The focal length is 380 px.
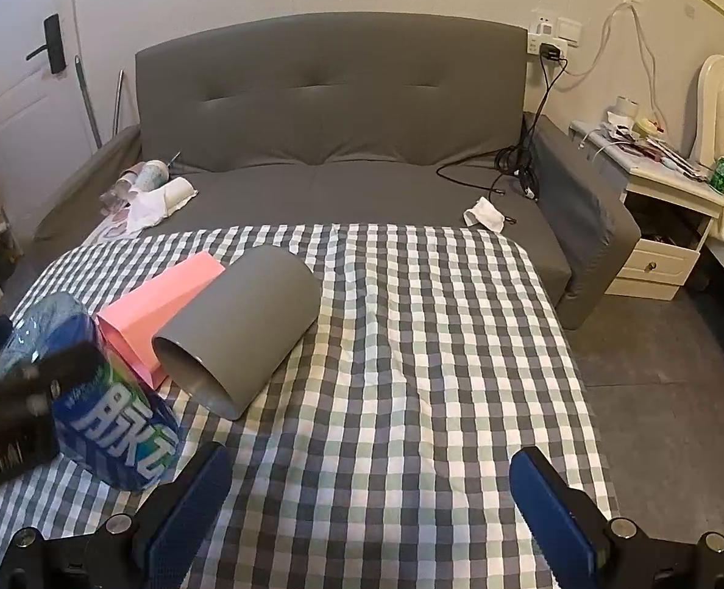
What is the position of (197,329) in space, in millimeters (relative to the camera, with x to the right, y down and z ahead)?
(-89, 17, 188)

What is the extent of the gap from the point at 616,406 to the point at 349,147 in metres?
0.992

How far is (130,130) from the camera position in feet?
3.231

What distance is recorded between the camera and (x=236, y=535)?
0.530 feet

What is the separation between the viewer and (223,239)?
373 mm

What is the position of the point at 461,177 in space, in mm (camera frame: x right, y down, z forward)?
(256, -310, 930)

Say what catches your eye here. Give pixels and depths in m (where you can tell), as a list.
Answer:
- bedside cabinet (664,219): 0.953 m
- grey sofa (329,116): 0.960 m
- cable (494,165)

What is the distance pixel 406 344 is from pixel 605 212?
1.940 feet

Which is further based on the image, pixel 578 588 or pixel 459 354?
pixel 459 354

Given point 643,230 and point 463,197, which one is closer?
point 463,197

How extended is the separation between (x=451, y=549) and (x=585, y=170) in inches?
32.94

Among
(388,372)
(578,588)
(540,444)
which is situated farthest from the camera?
(388,372)

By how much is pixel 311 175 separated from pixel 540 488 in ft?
3.180

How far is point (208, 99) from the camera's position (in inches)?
36.73

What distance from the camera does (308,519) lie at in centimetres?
17.3

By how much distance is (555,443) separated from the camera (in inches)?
7.92

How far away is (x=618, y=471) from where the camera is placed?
63.6 cm

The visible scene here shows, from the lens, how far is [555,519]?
0.069 meters
